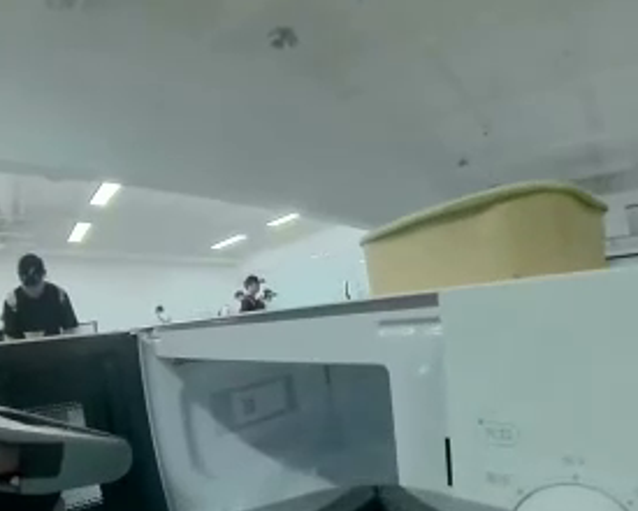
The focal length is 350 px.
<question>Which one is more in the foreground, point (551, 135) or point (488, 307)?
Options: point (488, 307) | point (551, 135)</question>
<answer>point (488, 307)</answer>
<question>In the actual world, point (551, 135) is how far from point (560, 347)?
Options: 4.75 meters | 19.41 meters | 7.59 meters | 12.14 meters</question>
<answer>4.75 meters</answer>
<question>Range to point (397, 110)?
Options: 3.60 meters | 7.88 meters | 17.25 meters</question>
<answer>3.60 meters</answer>
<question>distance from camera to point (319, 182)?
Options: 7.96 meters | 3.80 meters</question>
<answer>3.80 meters</answer>
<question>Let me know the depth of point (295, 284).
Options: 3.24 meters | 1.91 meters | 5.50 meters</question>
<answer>5.50 meters</answer>
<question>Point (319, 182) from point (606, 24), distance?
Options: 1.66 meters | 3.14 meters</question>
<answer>3.14 meters</answer>
